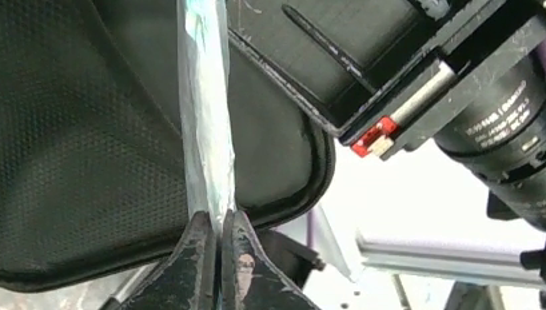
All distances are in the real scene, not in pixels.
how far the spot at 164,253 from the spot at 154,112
The vector from the spot at 164,253 to the spot at 154,112 has a length of 8.7 centimeters.
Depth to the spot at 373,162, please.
In this image, the depth of the spot at 373,162 is roughly 79.4 centimeters.
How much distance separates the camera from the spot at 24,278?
The distance from the camera to the spot at 24,278 is 32.2 centimeters.
